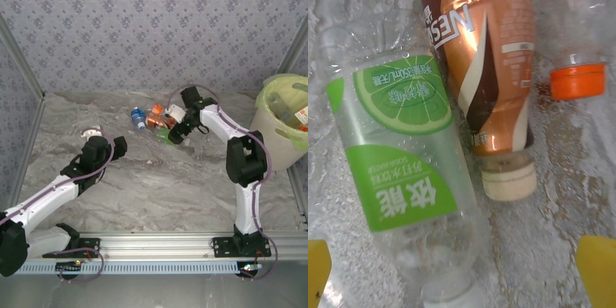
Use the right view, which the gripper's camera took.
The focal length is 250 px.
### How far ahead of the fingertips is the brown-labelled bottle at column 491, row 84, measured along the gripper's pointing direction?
5.6cm.

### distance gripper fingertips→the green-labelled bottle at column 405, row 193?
3.3cm.

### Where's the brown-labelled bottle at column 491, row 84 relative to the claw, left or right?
Right.

